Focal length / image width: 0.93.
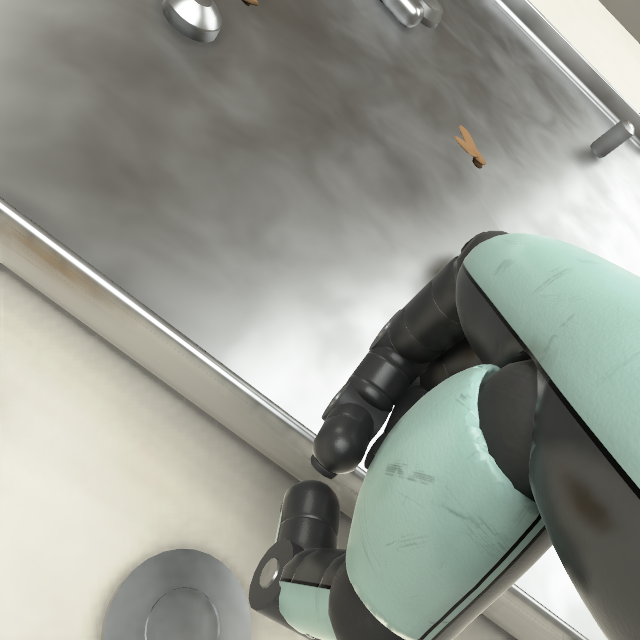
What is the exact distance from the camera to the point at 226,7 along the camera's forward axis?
33.4 centimetres

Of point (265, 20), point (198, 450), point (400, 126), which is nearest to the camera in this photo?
point (198, 450)

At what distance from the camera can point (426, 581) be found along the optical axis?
9.2 cm

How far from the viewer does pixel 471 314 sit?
0.114m

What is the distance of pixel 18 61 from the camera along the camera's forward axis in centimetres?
23.3

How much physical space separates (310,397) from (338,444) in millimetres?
81

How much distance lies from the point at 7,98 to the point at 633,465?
0.783 ft

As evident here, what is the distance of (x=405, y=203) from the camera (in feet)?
1.115

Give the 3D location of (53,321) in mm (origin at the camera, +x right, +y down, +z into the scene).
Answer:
(-88, 0, 197)

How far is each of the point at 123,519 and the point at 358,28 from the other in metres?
0.362

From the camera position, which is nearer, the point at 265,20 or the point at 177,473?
the point at 177,473

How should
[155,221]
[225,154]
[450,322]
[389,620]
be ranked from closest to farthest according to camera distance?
[389,620] → [450,322] → [155,221] → [225,154]

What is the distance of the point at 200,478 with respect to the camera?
199 millimetres

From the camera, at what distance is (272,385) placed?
0.226 meters

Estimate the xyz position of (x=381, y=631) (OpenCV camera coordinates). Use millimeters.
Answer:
(10, 53, 101)

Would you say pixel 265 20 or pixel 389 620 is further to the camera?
pixel 265 20

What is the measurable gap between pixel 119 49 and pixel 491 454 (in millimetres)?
257

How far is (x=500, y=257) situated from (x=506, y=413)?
0.132 feet

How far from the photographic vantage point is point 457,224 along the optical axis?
1.184ft

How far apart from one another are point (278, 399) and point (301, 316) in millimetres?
42

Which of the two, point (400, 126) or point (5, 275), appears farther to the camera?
point (400, 126)

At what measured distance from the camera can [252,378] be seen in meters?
0.223

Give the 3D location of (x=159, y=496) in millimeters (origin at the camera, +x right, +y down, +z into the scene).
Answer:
(-51, 56, 189)
